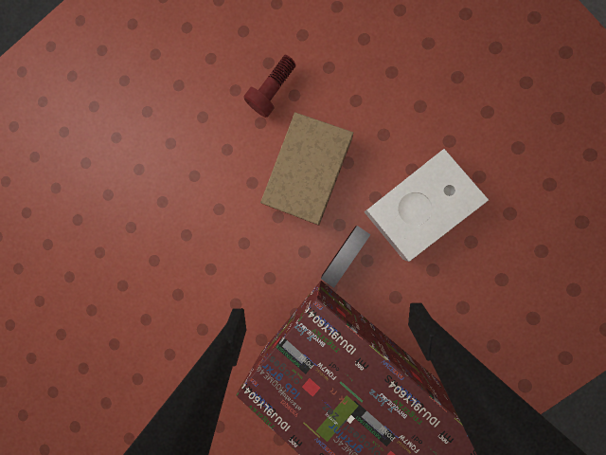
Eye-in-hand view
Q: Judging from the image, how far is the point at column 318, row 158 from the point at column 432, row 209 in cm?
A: 12
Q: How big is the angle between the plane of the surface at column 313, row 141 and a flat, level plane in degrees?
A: 0
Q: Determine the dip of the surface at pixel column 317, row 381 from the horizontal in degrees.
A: 0
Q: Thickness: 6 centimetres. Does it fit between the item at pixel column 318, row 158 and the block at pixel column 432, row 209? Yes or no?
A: no
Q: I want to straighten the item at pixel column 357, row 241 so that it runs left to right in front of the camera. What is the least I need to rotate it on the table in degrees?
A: 56
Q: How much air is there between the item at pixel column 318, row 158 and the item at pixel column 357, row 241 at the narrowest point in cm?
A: 3
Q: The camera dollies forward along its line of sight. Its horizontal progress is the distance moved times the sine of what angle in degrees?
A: 6
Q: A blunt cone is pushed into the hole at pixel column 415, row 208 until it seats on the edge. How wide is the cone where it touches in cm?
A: 3
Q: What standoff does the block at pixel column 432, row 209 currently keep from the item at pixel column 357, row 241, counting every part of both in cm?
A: 1
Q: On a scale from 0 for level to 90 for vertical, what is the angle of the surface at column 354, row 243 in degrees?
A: 0
